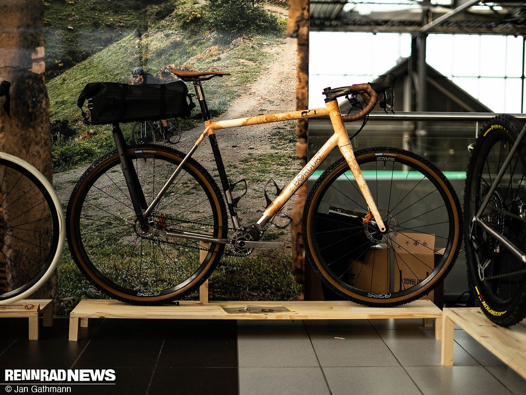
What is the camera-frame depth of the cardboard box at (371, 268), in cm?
268.4
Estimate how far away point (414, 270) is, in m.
2.732
